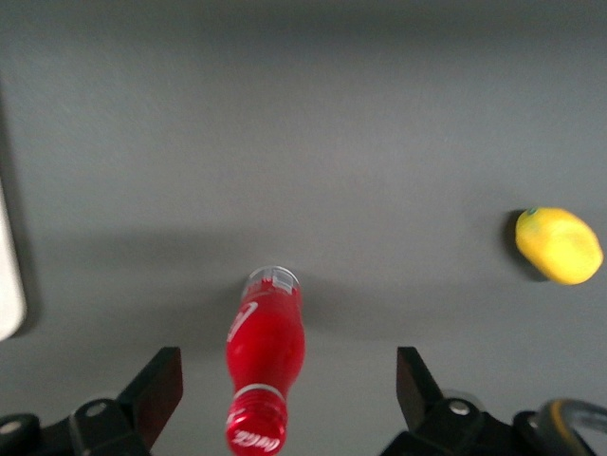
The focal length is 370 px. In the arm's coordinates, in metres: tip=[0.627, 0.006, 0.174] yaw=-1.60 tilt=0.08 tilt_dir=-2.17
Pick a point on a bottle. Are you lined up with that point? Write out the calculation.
Bottle: at (266, 352)
Spot straight below the gripper: (284, 256)
Error right in the picture ≈ -0.010 m
Error up in the picture ≈ -0.020 m
Picture right, in the arm's axes = (cos(yaw), sin(yaw)) = (cos(-1.60), sin(-1.60)) = (-0.029, -1.000)
Picture up, in the arm's axes = (-sin(yaw), cos(yaw)) = (1.000, -0.029)
Move = error right · picture right + error up · picture up = -0.010 · (-0.029, -1.000) + (-0.020) · (1.000, -0.029) = (-0.020, 0.011) m
New position = tip + move = (0.627, 0.006) + (-0.020, 0.011) = (0.607, 0.017) m
Distance to move = √((-0.020)² + 0.011²) = 0.023 m
Lined up (within 0.02 m)? 0.023 ≥ 0.02, so no
